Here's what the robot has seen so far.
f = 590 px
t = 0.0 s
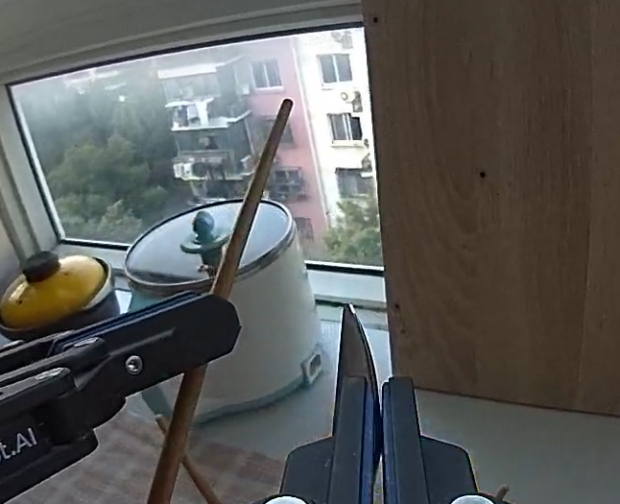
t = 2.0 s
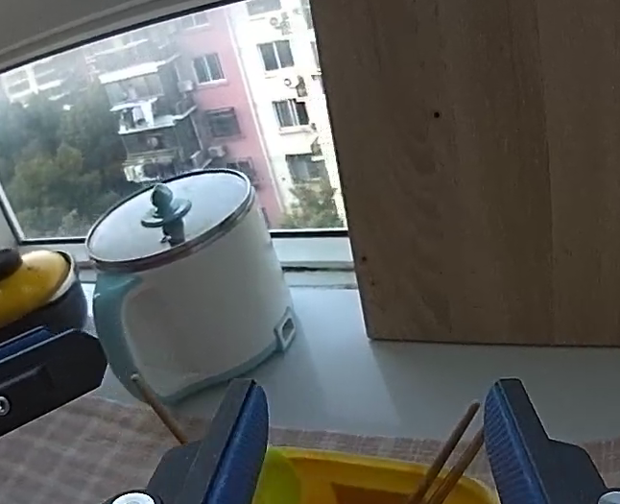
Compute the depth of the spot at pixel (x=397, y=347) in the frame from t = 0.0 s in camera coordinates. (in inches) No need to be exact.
About 21 inches.
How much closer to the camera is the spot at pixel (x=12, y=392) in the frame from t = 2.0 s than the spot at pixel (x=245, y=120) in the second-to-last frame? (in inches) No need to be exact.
21 inches.
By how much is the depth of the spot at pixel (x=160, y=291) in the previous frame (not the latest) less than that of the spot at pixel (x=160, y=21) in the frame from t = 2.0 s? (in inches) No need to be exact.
4 inches.
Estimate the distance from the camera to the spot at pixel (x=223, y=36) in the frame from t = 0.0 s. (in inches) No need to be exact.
About 22 inches.
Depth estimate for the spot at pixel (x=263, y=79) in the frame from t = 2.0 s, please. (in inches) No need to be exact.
About 24 inches.
